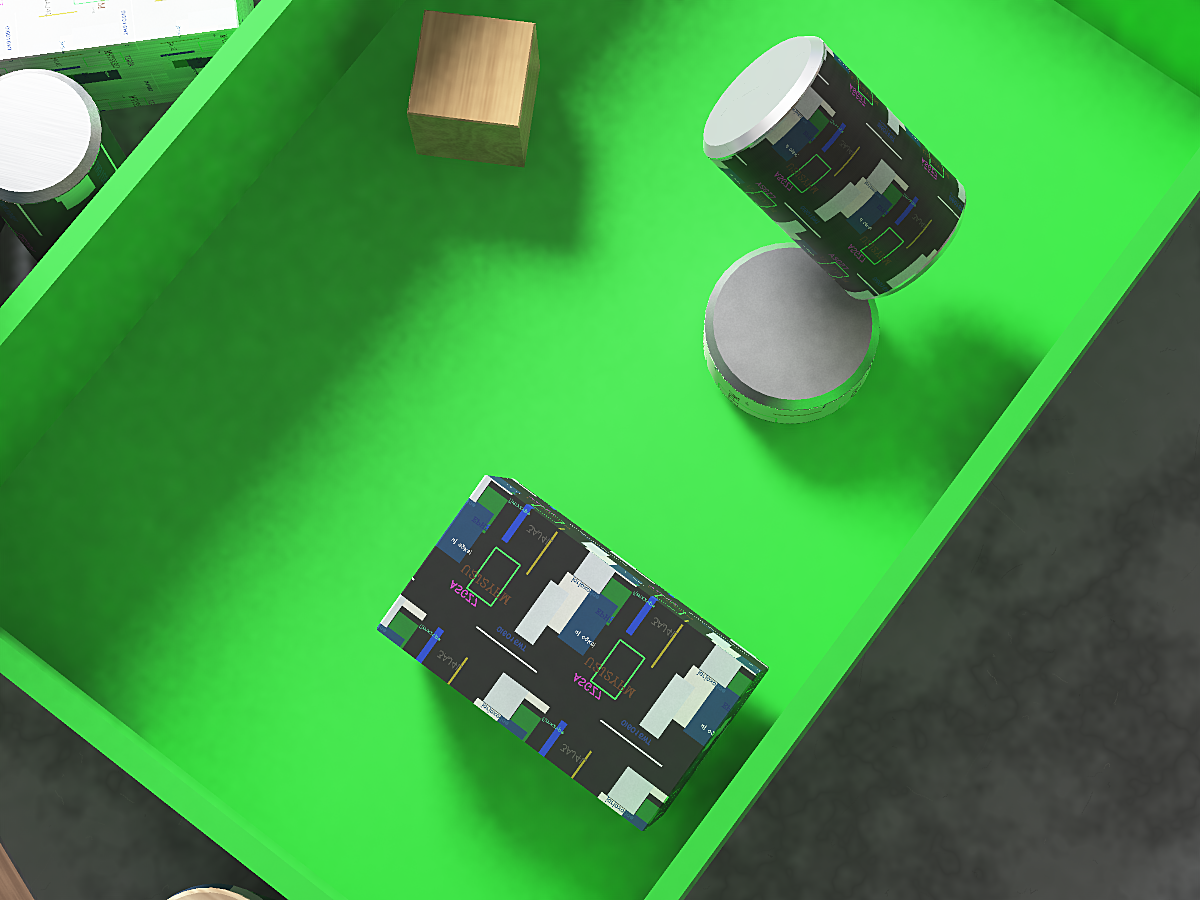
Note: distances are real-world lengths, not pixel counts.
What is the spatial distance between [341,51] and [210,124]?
0.362ft

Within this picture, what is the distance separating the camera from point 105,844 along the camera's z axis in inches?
43.75

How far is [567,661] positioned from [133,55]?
1.212 ft

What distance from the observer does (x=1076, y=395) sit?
3.795 feet

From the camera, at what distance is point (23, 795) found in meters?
1.117

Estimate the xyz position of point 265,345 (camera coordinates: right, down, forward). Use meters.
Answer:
(-0.167, -0.052, 1.166)

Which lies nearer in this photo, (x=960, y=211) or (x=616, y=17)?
(x=960, y=211)

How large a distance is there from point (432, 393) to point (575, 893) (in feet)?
0.836

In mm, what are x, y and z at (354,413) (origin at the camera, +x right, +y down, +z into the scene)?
(-122, -18, 1157)

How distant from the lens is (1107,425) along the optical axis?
1153 millimetres

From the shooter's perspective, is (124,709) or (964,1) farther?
(964,1)

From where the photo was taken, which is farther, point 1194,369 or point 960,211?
point 1194,369

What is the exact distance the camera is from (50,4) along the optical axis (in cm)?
113.3

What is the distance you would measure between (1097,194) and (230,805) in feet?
1.725

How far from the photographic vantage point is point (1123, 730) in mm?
1117

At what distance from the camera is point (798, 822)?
110.9 centimetres

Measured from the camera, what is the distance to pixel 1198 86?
1181mm

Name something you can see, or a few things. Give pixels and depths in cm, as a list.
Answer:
- can [835, 168]: 105.0 cm
- cube [474, 88]: 113.8 cm
